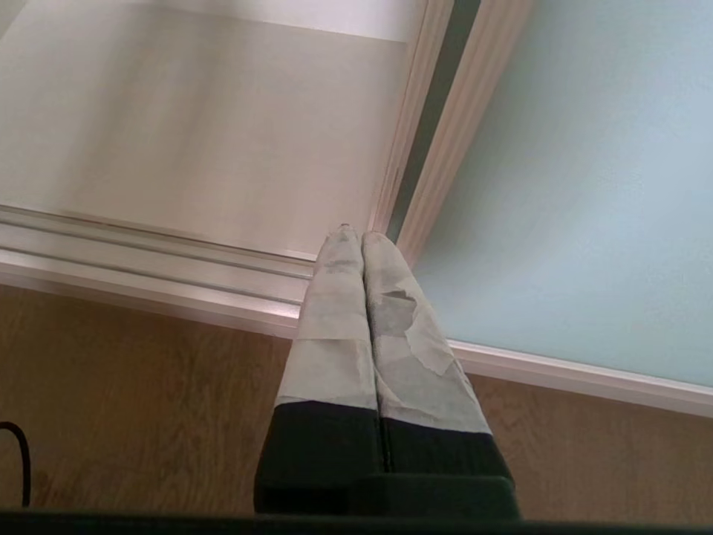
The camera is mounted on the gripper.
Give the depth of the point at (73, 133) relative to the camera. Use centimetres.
71.5cm
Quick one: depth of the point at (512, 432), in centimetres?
66.7cm
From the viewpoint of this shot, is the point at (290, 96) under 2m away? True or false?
true
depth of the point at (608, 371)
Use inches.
25.0in
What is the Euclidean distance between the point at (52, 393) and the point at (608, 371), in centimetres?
73.3cm
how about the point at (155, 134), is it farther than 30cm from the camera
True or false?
true
